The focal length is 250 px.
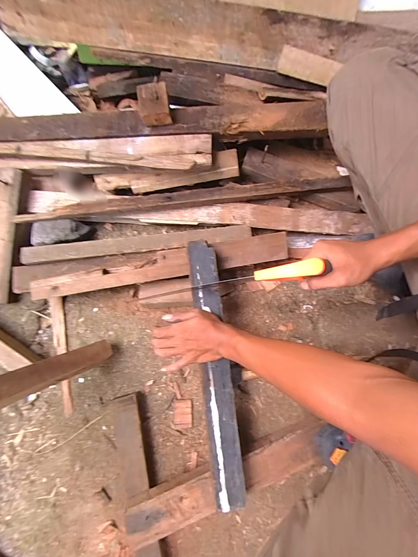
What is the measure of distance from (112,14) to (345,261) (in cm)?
70.7

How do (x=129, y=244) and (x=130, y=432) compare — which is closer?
(x=130, y=432)

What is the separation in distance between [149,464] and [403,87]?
78.0 centimetres

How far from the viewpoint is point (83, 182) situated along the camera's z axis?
26.76 inches

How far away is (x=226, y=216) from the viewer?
614 mm

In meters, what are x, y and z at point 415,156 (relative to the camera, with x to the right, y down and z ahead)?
(0.289, -0.171, 0.355)

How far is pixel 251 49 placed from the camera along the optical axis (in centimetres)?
58.2

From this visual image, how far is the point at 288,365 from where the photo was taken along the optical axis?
12.15 inches

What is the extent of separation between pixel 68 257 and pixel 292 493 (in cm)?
70.5

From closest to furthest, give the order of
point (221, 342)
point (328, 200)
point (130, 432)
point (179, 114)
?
1. point (221, 342)
2. point (130, 432)
3. point (179, 114)
4. point (328, 200)

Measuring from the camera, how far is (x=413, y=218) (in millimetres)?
366

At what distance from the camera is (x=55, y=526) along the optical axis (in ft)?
1.683

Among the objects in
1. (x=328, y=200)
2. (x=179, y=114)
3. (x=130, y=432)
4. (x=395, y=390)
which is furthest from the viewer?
(x=328, y=200)

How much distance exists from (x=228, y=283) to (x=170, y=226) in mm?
209

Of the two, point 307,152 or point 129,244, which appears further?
point 307,152

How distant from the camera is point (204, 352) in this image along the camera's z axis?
45.6cm

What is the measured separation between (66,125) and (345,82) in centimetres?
57.5

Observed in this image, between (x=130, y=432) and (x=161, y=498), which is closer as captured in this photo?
(x=161, y=498)

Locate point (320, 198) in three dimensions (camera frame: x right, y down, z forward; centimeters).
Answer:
(28.0, -19.9, 63.5)

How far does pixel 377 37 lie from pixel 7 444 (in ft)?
3.997

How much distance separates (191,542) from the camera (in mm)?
502

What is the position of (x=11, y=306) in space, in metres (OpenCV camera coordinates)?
(-0.478, 0.068, 0.615)

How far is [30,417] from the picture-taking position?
56.5 centimetres
